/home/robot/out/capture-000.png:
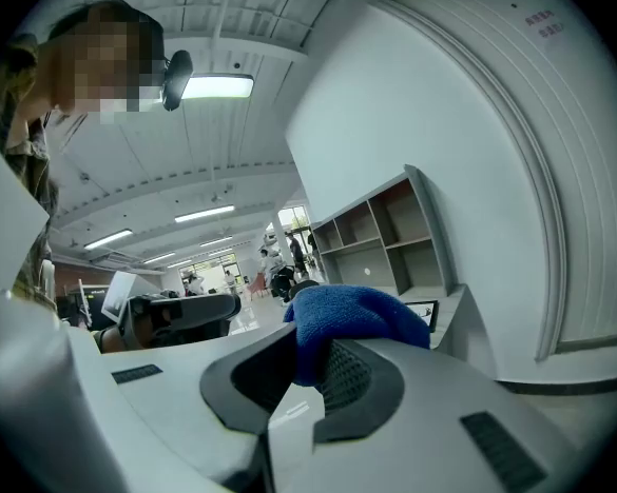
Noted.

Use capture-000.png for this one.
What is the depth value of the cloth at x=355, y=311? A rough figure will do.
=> 9 cm.
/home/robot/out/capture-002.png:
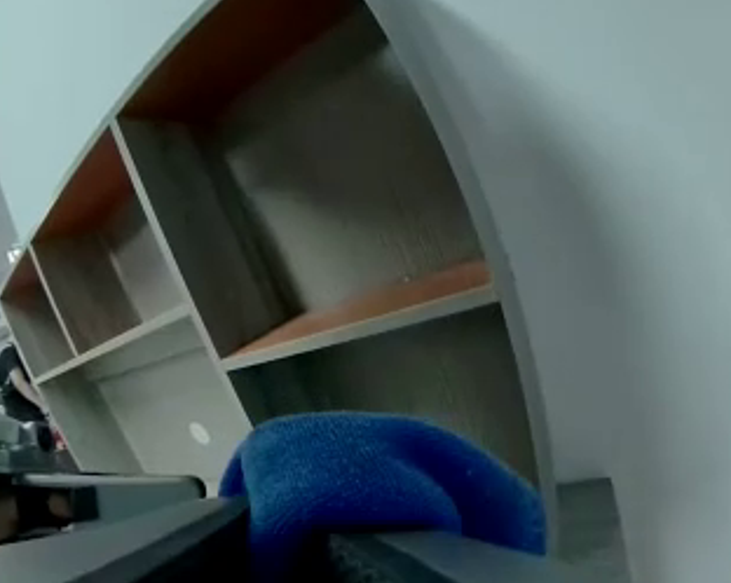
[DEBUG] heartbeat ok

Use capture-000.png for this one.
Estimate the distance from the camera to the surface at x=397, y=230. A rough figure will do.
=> 83 cm.
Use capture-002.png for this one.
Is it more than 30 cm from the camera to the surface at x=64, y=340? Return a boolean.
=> True
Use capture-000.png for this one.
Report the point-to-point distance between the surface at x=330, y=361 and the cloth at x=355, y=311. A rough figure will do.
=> 3 cm.
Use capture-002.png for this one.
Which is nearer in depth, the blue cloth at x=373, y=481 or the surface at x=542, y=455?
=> The blue cloth at x=373, y=481.
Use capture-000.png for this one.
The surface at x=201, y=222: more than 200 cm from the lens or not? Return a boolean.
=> True
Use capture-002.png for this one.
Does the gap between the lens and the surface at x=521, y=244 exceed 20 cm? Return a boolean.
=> True
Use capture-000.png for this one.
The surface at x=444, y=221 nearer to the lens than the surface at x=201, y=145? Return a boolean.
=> True
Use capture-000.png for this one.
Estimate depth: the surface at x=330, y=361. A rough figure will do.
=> 8 cm.
